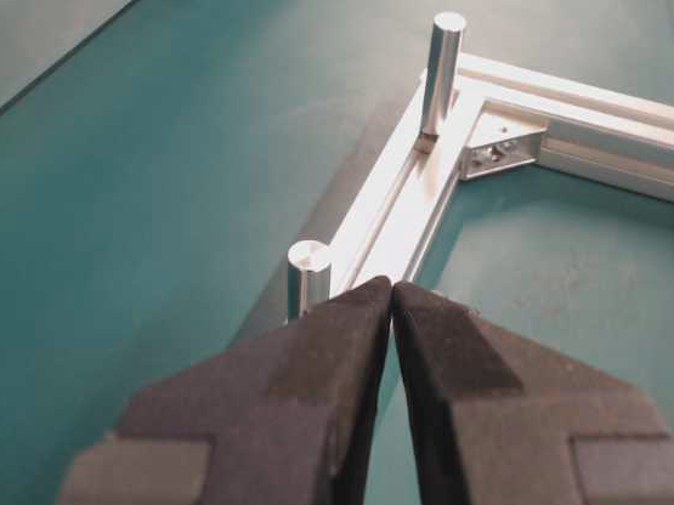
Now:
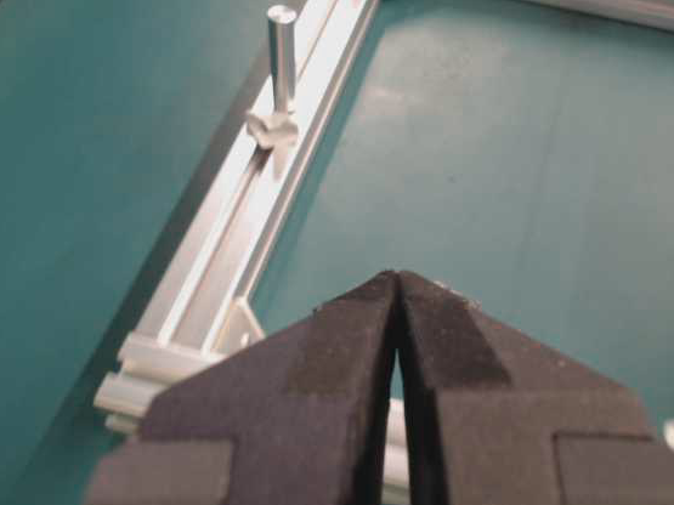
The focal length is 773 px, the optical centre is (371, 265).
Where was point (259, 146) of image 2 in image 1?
hidden
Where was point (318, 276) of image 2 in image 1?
out of view
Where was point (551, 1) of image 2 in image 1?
out of view
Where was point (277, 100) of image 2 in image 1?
hidden
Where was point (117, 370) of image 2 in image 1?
out of view
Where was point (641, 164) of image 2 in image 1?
out of view
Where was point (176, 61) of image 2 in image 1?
[174, 257]
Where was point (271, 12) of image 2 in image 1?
[295, 256]
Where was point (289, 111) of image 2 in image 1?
hidden
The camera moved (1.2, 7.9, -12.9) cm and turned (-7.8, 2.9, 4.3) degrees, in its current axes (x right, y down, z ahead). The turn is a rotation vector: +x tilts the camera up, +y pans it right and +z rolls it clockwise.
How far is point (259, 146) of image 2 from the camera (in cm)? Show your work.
In image 1: hidden, so can't triangulate
Depth ≈ 38.4 cm
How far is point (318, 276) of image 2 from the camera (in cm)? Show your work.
In image 1: out of view, so can't triangulate
Depth ≈ 36.3 cm
